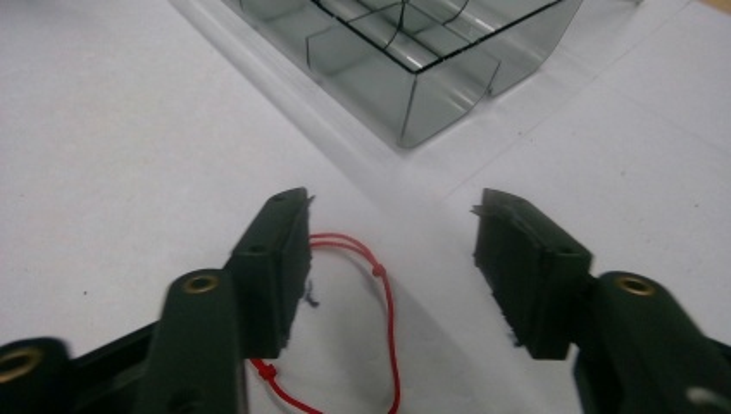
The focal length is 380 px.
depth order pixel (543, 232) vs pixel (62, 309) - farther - pixel (62, 309)
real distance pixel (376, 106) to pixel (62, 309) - 12.8 cm
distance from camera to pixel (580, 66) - 21.4 cm
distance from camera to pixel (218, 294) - 6.5 cm
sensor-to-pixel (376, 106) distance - 15.2 cm
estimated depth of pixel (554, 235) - 7.7 cm
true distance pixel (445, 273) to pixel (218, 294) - 8.8 cm
